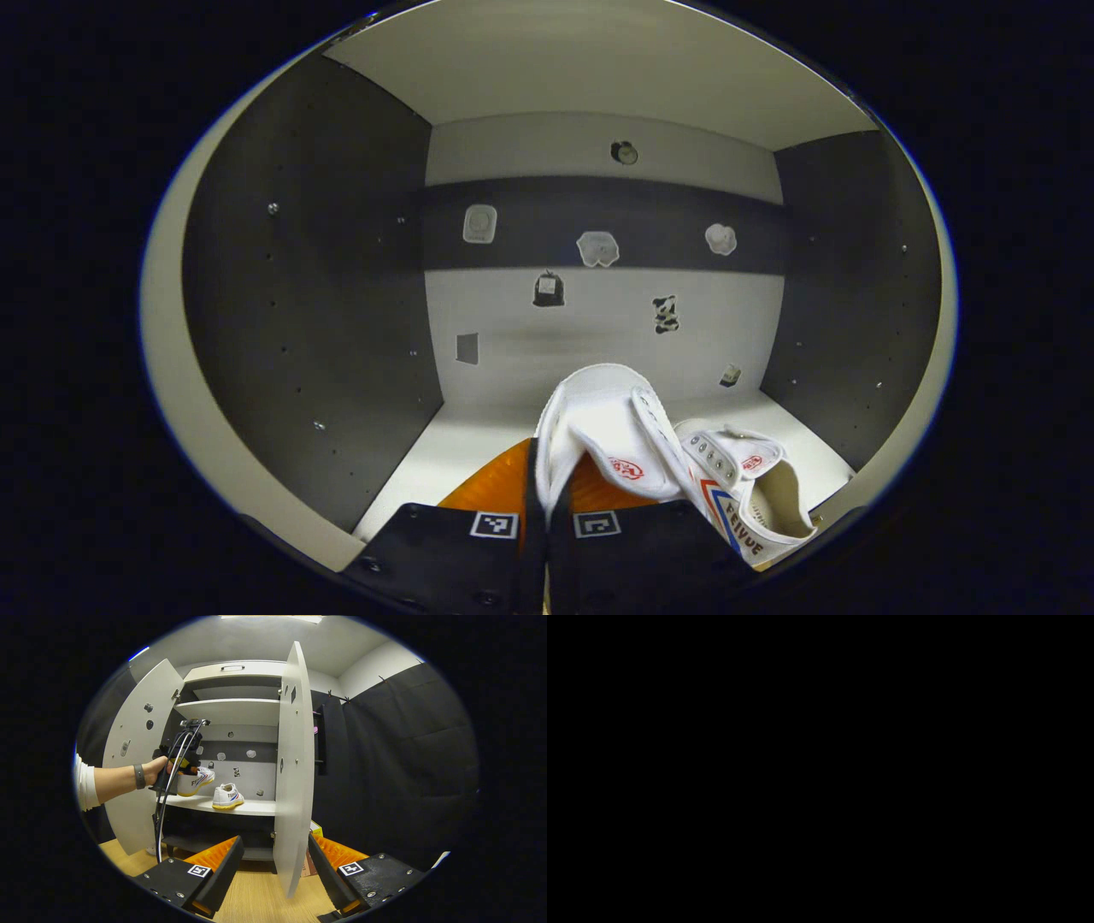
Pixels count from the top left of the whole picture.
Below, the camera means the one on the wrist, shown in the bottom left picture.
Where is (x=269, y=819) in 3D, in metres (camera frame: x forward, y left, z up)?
(0.702, 0.023, -0.291)

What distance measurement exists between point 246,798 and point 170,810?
1.338ft

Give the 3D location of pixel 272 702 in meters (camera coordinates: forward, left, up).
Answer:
(0.485, 0.006, 0.319)

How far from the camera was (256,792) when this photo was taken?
71.5 centimetres

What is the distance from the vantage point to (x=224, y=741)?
28.22 inches

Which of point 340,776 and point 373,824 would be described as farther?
point 340,776

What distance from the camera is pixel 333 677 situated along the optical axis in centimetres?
173.6

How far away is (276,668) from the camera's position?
469 millimetres

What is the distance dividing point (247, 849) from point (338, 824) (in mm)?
703

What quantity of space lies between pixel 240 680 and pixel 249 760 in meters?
0.480

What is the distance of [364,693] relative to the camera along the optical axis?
2.617ft

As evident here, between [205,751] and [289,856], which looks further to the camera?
[205,751]

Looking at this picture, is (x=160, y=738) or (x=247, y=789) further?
(x=247, y=789)

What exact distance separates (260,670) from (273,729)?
1.300ft

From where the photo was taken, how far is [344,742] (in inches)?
37.47

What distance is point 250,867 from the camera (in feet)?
1.466

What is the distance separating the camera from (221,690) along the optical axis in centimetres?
56.7
